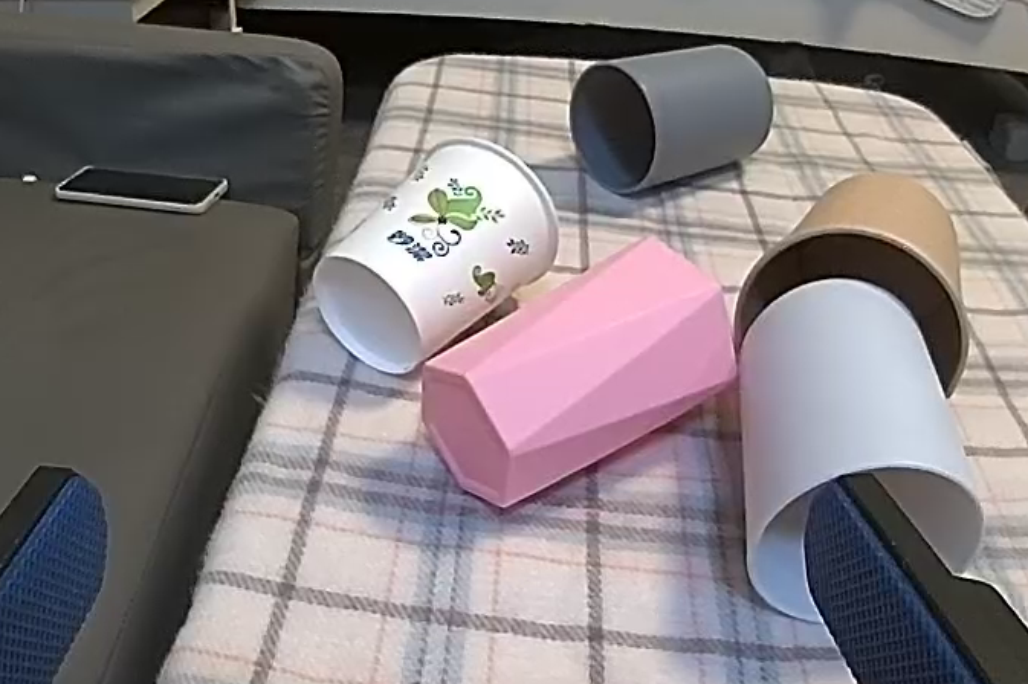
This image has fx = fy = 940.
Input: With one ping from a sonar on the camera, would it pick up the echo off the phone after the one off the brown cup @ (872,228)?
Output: yes
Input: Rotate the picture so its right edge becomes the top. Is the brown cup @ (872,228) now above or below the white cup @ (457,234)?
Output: above
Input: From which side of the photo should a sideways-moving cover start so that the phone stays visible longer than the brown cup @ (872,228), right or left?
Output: right
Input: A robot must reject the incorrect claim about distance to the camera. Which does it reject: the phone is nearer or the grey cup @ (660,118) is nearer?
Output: the phone is nearer
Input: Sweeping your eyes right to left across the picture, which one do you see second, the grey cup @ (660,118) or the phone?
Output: the phone
